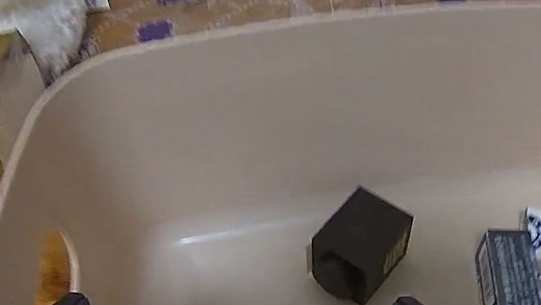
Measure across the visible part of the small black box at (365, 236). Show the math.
Real span ≈ 5.2 cm
Edges: (324, 288), (392, 204)
Span in pixels = √((392 - 324)² + (288 - 204)²) = 108 px
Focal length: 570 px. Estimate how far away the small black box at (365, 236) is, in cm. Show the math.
Distance from the camera = focal length · real span / span in pixels = 570 · 5.2 / 108 = 27.4 cm
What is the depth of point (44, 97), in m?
0.215
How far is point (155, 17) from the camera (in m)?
0.475
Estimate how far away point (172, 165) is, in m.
0.274
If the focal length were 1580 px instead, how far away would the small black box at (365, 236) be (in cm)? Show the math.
Distance from the camera = focal length · real span / span in pixels = 1580 · 5.2 / 108 = 76.1 cm
